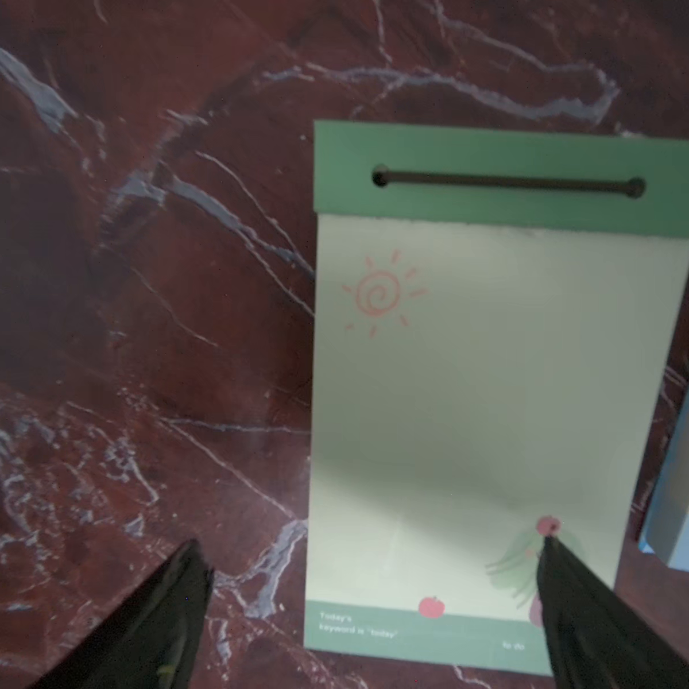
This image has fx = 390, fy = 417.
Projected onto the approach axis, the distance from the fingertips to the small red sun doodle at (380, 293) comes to 31 millimetres.
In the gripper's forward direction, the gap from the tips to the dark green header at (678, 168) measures 32 millimetres.
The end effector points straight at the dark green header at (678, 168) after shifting 69 millimetres to the right and 81 millimetres up.
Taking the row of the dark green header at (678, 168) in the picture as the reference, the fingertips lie below it.
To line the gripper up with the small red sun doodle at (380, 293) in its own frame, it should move 2 millimetres to the right and 53 millimetres up.
